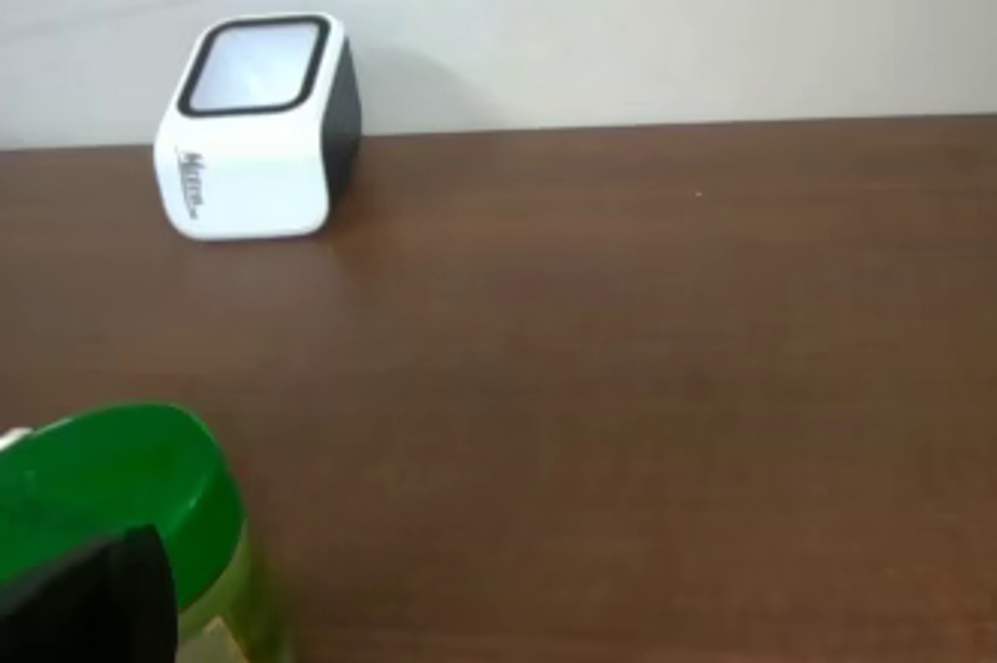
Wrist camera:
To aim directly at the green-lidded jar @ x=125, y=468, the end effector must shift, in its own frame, down.
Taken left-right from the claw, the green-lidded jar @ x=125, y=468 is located 5.0 inches to the left.
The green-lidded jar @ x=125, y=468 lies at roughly 9.6 inches from the camera.
